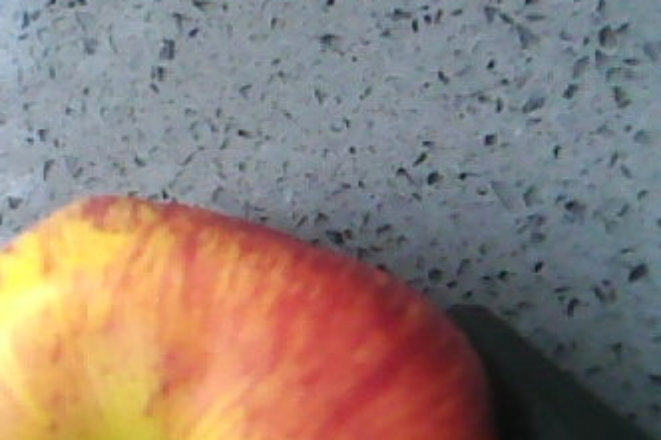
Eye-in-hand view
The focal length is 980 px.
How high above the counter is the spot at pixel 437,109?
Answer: Its height is 0.00 m.
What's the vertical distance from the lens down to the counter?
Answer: The camera is at 0.15 m.
